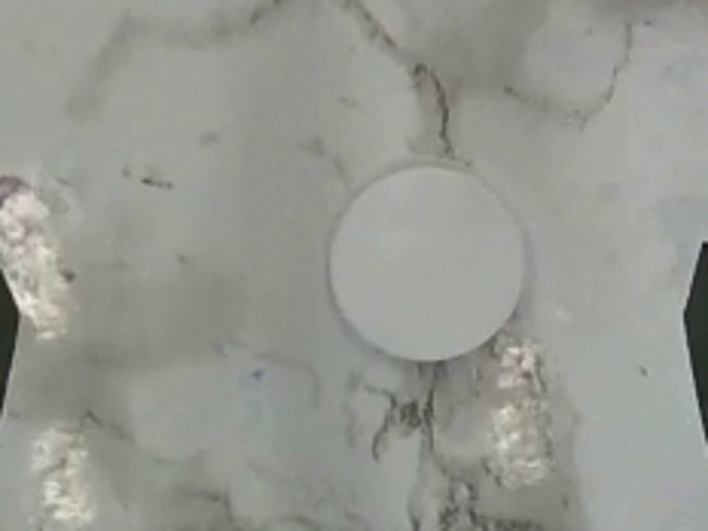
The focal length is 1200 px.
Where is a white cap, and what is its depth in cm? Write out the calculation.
Position in the image: (428, 248)
Edges: (331, 263), (526, 263)
Size in pixels = 526 - 331 = 195 px
Actual size ≈ 3.8 cm
Distance = focal length · actual size / size in pixels = 1200 · 3.8 / 195 = 23.4 cm
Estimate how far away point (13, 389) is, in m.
0.24
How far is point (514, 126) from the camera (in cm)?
24.4
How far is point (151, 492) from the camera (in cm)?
24.8
